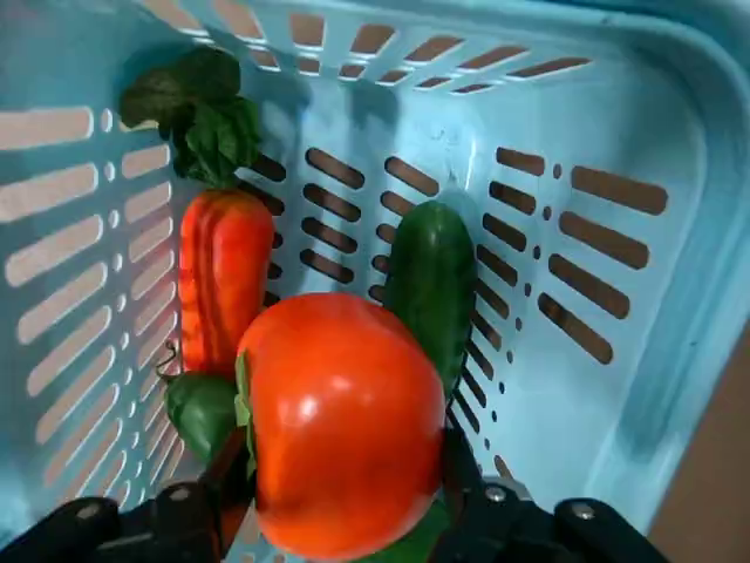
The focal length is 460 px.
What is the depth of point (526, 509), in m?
0.100
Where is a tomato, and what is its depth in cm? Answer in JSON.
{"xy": [347, 404], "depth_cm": 12.5}
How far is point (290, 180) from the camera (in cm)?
23.4
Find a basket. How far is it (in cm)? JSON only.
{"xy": [581, 131], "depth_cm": 15.9}
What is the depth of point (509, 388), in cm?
20.6
